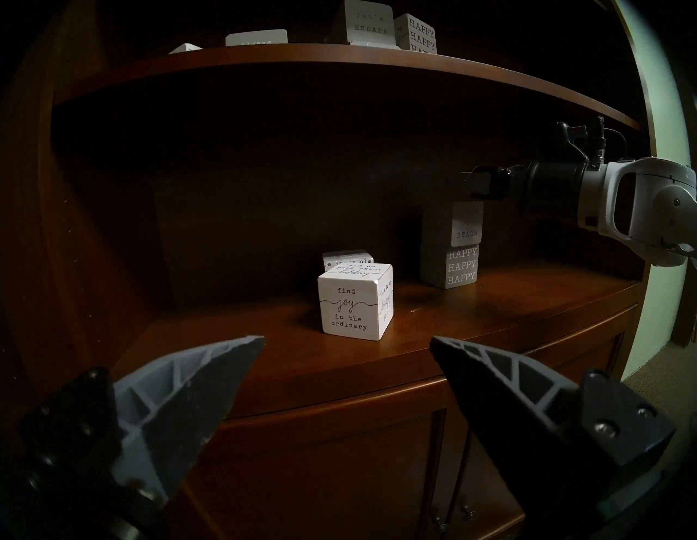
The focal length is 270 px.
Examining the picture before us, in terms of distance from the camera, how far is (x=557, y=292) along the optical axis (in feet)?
1.320

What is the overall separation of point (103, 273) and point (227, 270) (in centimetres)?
23.4

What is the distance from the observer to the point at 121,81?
0.579 feet

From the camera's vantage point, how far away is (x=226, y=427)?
24.6cm

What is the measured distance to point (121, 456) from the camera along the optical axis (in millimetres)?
44

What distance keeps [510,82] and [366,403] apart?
39.2 cm

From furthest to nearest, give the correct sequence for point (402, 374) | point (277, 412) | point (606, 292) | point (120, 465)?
1. point (606, 292)
2. point (402, 374)
3. point (277, 412)
4. point (120, 465)

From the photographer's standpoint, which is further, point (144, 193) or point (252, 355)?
point (144, 193)

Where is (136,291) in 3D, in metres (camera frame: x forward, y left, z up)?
(0.356, 0.311, -0.034)

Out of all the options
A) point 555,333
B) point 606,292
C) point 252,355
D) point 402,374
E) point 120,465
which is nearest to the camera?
point 120,465

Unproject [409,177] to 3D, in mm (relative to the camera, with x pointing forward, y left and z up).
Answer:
(545, -133, 191)

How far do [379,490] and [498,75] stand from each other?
54.5cm

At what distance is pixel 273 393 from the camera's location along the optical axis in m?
0.255

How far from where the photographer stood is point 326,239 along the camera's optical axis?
1.761ft

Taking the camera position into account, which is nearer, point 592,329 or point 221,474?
point 221,474

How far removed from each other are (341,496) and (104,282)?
41.3cm

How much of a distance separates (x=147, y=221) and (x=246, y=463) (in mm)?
402

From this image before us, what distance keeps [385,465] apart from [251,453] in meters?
0.171

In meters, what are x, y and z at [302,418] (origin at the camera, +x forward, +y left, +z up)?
(0.263, 0.046, -0.155)

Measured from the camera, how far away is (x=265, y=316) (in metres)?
0.406

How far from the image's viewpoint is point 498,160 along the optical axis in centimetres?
57.9

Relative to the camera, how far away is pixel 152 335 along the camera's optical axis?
0.351 meters

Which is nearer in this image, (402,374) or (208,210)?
(402,374)
